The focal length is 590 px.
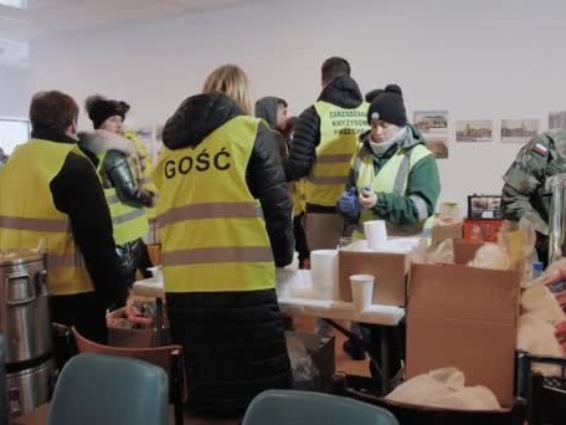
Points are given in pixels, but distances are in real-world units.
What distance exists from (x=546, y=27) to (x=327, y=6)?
5.79 feet

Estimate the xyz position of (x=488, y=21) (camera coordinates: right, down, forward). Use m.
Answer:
(1.50, -1.39, 4.29)

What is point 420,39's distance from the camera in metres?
4.59

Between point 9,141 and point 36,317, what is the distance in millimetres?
8861

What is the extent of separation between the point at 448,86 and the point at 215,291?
326cm

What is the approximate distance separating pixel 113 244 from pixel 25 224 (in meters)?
0.33

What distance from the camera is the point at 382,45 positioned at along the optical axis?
15.6 ft

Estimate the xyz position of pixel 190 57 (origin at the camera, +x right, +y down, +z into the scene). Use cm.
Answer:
(-90, -151, 581)

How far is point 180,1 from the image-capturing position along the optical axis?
17.5 ft

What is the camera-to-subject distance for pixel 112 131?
3.41 m

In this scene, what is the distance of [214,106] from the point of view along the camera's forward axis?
73.9 inches

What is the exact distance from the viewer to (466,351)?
4.74 ft

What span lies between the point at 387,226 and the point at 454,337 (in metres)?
1.13

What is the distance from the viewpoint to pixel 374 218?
2.55m

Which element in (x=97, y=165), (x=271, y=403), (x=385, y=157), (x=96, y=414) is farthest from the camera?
(x=97, y=165)

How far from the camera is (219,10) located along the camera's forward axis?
5.55 m

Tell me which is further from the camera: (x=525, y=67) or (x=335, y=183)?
(x=525, y=67)

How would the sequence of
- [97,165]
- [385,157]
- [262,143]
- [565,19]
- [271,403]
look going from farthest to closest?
[565,19]
[97,165]
[385,157]
[262,143]
[271,403]

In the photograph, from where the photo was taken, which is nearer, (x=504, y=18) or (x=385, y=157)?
(x=385, y=157)

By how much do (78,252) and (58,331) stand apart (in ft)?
0.98

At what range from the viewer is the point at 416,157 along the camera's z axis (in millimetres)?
2536

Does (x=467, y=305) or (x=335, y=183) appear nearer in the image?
(x=467, y=305)

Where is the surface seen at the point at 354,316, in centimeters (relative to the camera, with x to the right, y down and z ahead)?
(21, 31, 174)
